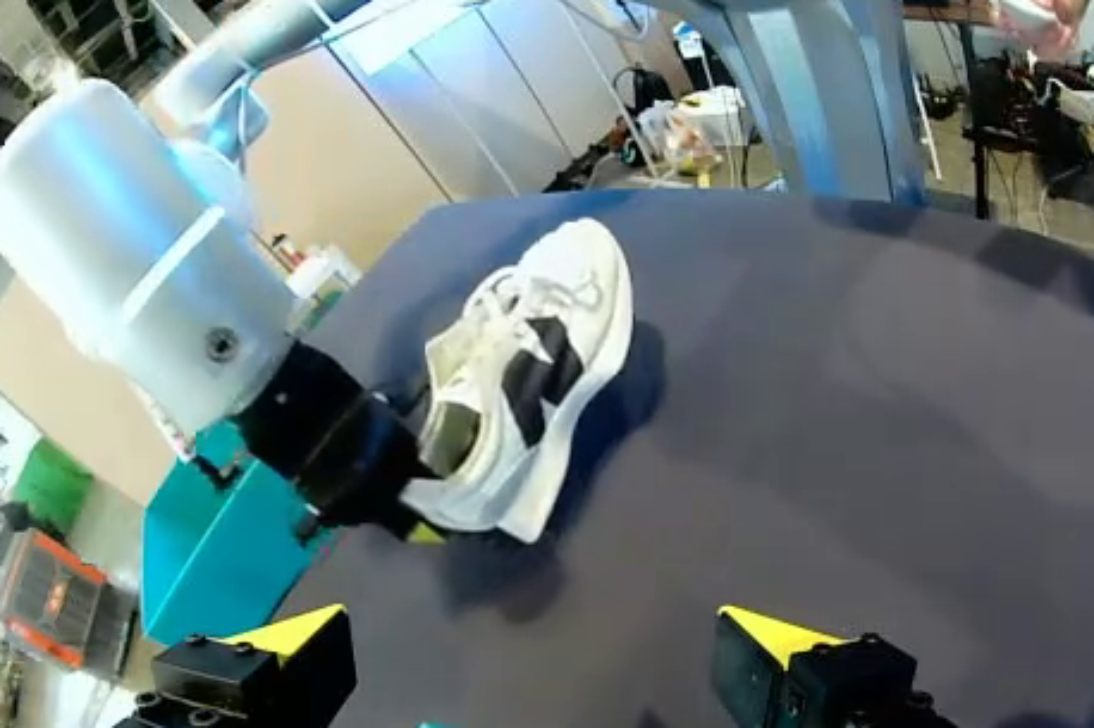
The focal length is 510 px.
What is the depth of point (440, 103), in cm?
207.9
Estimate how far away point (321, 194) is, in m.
2.00
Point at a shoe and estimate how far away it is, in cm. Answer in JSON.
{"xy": [543, 330], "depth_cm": 37.3}
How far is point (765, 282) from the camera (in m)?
0.47
